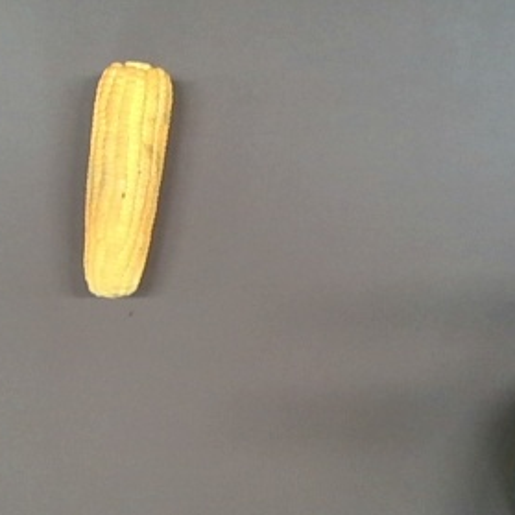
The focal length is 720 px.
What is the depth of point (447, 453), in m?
0.56
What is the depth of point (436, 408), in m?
0.55
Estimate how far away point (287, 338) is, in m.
0.54
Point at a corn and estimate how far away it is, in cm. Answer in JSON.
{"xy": [131, 111], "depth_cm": 45.6}
